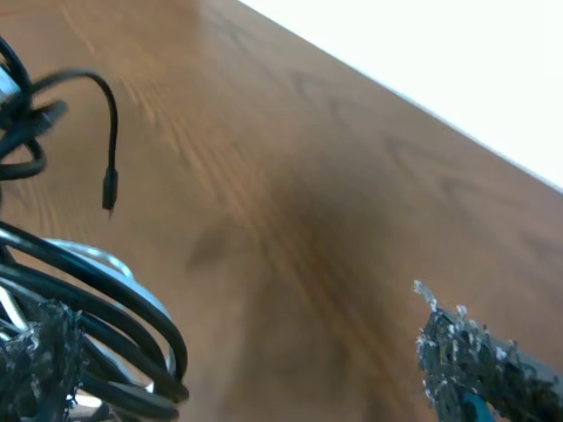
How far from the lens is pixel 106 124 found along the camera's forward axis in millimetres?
506

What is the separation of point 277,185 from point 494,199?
25.3 cm

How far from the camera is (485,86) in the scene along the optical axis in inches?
19.92

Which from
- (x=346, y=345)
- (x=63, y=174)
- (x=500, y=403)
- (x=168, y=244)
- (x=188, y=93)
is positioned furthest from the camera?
(x=188, y=93)

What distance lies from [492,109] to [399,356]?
1.160 ft

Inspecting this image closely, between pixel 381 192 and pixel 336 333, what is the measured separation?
190 mm

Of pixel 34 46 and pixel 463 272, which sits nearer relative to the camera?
pixel 463 272

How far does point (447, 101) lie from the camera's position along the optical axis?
0.554 meters

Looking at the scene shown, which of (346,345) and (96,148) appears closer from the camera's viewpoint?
(346,345)

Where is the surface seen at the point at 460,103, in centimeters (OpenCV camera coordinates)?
(24.1, -14.6, 54.2)

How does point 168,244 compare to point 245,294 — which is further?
point 168,244

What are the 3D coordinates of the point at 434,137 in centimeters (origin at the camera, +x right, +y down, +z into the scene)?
(20.6, -10.0, 54.0)

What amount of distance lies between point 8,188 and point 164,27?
0.457m

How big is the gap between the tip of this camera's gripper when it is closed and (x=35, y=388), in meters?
0.045

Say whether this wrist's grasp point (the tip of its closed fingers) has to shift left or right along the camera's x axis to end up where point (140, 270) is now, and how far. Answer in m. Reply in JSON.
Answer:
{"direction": "left", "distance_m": 0.129}

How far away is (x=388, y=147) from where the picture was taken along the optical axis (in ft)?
1.703

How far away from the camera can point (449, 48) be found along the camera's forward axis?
0.519 m

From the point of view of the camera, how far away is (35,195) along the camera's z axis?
0.412 m

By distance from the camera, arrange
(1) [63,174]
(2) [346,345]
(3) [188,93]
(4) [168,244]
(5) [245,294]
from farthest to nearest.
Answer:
(3) [188,93], (1) [63,174], (4) [168,244], (5) [245,294], (2) [346,345]

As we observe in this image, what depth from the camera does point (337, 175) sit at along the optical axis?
1.556ft

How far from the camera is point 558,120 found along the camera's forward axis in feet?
1.511

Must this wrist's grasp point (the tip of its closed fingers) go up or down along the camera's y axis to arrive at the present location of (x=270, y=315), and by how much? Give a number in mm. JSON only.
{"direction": "down", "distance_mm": 60}

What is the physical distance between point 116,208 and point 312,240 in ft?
0.719

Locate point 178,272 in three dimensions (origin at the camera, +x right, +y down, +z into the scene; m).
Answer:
(-0.101, 0.060, 0.364)

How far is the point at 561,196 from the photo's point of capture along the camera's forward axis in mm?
482

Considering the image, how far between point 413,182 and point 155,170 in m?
0.314

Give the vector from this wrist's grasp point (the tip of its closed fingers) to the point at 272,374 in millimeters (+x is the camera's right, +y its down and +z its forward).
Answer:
(2, 99, 217)
